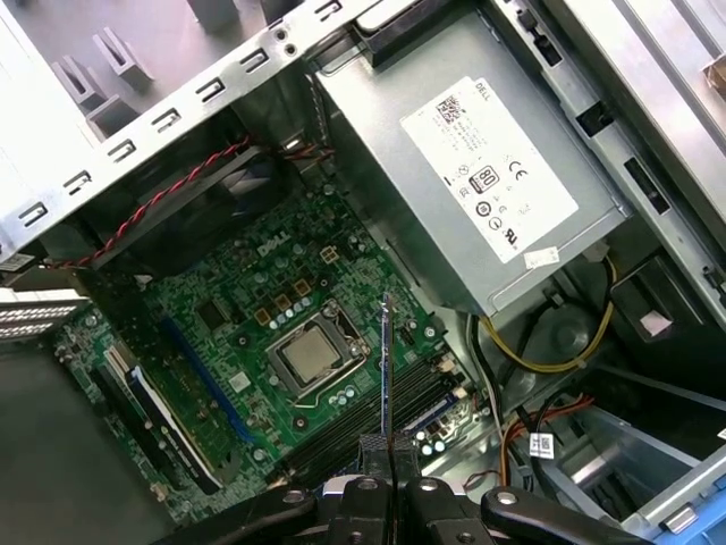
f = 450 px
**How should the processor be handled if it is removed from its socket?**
It should be held by its edges, without touching the contacts on its underside.

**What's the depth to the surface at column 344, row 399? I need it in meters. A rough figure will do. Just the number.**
0.33

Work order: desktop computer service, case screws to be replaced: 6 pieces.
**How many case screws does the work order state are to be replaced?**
The work order states that 6 case screws are to be replaced.

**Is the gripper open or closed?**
Closed on a thin object

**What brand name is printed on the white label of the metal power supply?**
The label bears the brand name DELL.

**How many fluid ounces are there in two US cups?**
16 US fluid ounces

